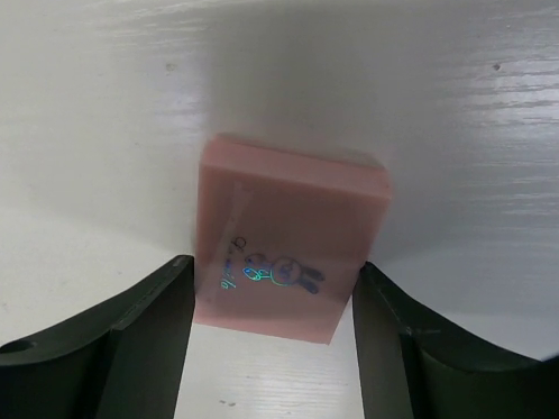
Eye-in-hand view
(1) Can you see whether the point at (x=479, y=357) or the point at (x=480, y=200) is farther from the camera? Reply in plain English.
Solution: It would be the point at (x=480, y=200).
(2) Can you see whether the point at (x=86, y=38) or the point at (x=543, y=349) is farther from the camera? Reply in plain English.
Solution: It would be the point at (x=543, y=349).
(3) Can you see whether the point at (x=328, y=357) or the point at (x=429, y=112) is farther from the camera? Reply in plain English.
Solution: It would be the point at (x=328, y=357).
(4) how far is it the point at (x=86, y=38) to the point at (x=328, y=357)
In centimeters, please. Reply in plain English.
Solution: Looks like 14.7 cm.
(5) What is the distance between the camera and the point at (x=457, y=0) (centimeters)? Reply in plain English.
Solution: Roughly 9.3 cm from the viewpoint.
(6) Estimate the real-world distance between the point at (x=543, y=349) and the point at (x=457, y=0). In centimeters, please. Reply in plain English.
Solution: Around 13.9 cm, point to point.
